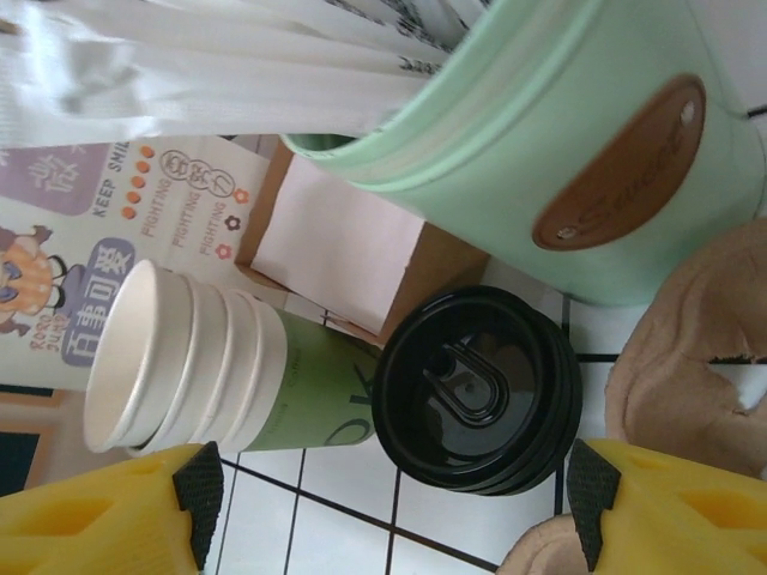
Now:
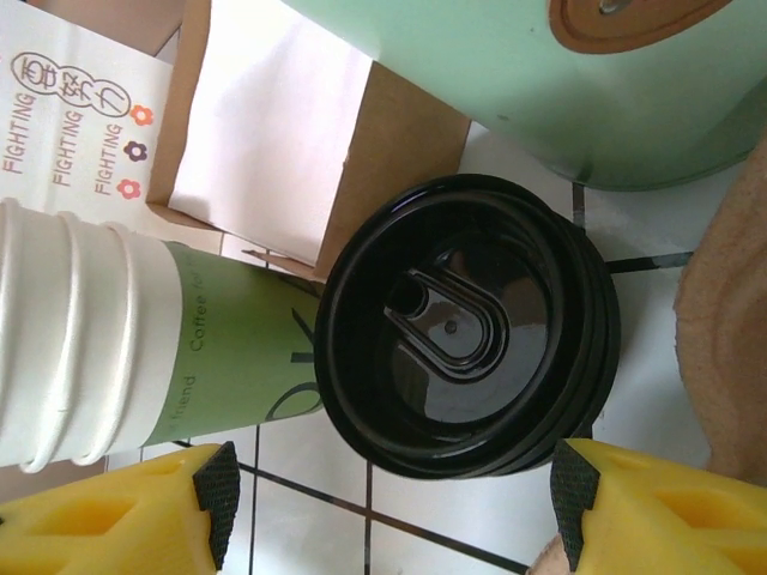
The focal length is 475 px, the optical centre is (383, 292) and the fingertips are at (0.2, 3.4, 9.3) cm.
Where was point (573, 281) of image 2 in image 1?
[550, 367]
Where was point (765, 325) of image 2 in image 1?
[655, 406]
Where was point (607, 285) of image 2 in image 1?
[574, 371]
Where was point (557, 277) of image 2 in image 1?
[540, 363]
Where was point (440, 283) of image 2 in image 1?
[464, 356]
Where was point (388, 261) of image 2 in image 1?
[429, 338]
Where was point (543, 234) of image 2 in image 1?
[534, 334]
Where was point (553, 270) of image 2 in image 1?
[538, 358]
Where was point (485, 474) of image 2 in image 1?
[482, 490]
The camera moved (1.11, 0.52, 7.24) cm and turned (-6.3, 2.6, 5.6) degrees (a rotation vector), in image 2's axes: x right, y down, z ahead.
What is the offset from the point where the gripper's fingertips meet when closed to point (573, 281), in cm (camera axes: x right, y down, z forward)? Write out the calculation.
In image 1: (550, 367)
Lens distortion: small
Corrected for the turn = (550, 367) rotated by (6.3, -2.6, -5.6) degrees = (529, 298)
Parallax in x = 529 - 573 = -44 px
Pixels from centre = 529 - 383 = 146 px
Depth = (focal length × move right - pixels from centre × move ahead) / parallax = (475 × 1.11 - 146 × 7.24) / (-44) = (527.25 - 1057.04) / (-44) = -529.79 / (-44) = 12.0 cm
Right of the camera = (x - centre x) × depth / focal length = (573 - 383) × 12.0 / 475 = 4.8 cm
Down from the camera = (y - centre y) × depth / focal length = (281 - 292) × 12.0 / 475 = -0.3 cm
Offset = (right, down, depth) - fingertips = (4.8, -0.3, 12.0) - (0.2, 3.4, 9.3) = (4.6, -3.7, 2.7) cm
Between the fingers? no
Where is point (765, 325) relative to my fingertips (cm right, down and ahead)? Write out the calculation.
In image 1: (655, 406)
Lens distortion: small
Corrected for the turn = (655, 406) rotated by (6.3, -2.6, -5.6) degrees = (630, 325)
Parallax in x = 630 - 765 = -135 px
Pixels from centre = 630 - 383 = 247 px
Depth = (focal length × move right - pixels from centre × move ahead) / parallax = (475 × 1.11 - 247 × 7.24) / (-135) = (527.25 - 1788.28) / (-135) = -1261.03 / (-135) = 9.3 cm
Right of the camera = (x - centre x) × depth / focal length = (765 - 383) × 9.3 / 475 = 7.5 cm
Down from the camera = (y - centre y) × depth / focal length = (325 - 292) × 9.3 / 475 = 0.6 cm
Offset = (right, down, depth) - fingertips = (7.5, 0.6, 9.3) - (0.2, 3.4, 9.3) = (7.3, -2.8, 0.0) cm
Between the fingers? no
